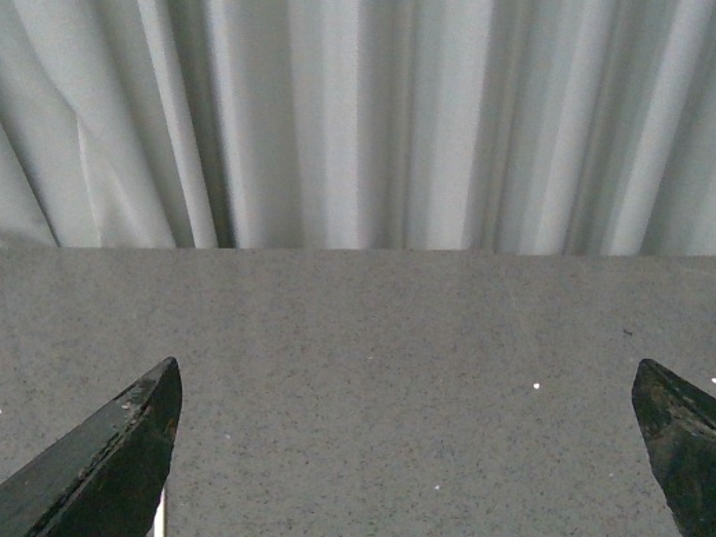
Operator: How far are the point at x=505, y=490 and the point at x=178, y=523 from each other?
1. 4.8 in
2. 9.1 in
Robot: 2. 9.1 in
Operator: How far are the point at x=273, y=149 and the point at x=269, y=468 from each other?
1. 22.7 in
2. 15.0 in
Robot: 2. 15.0 in
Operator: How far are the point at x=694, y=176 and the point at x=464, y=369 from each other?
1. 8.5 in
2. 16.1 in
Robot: 2. 16.1 in
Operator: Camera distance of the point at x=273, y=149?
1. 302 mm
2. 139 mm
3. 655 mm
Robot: 3. 655 mm
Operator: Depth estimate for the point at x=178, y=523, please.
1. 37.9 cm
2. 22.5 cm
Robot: 1. 37.9 cm
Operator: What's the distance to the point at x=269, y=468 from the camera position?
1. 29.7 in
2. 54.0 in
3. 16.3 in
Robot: 3. 16.3 in
